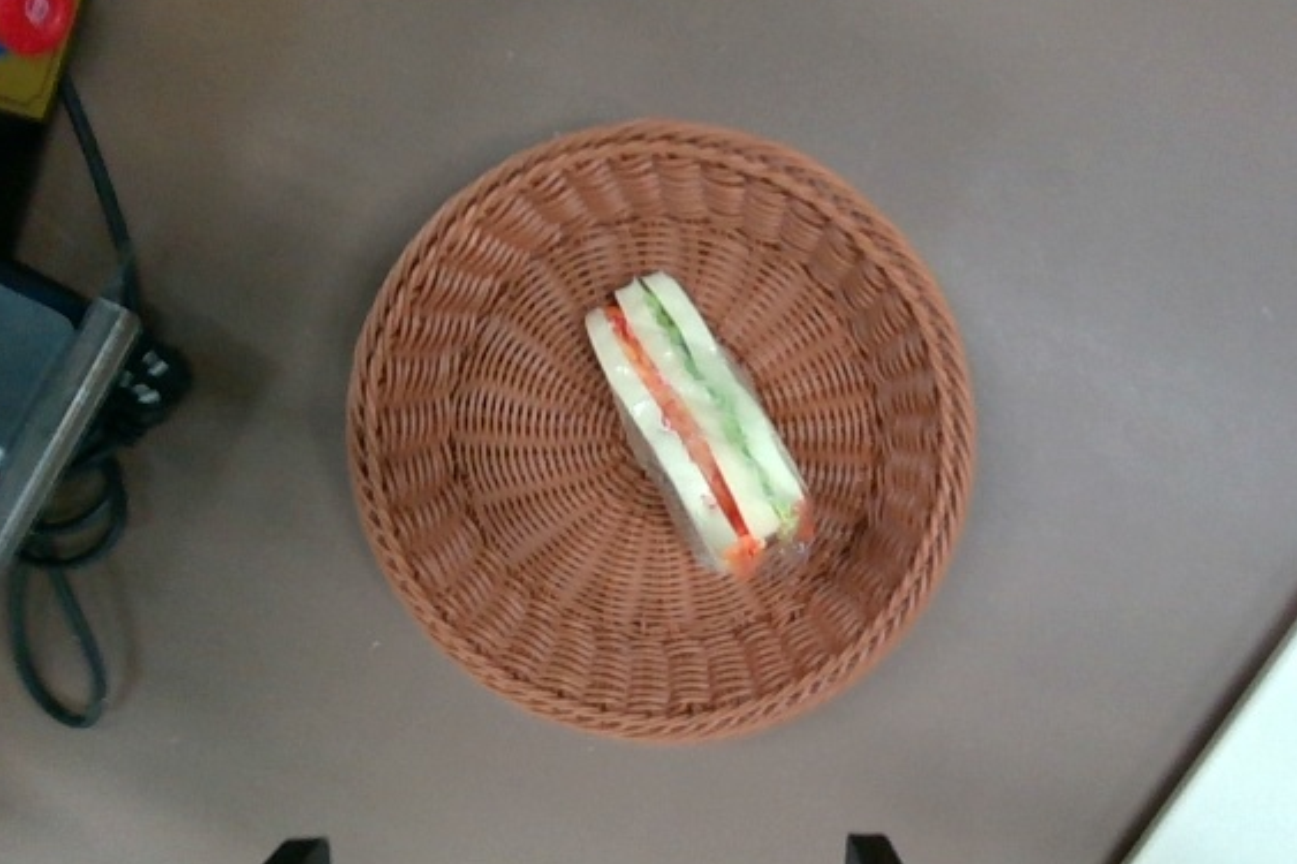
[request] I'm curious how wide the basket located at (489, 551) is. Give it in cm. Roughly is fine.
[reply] Close to 29cm.
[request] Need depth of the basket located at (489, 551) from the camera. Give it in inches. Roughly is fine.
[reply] The camera is 19in from the basket located at (489, 551).
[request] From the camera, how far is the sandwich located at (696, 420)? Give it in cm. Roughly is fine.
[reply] It's about 37cm away.
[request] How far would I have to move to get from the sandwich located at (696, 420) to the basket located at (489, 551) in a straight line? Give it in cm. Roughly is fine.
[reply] I'd say 16cm.
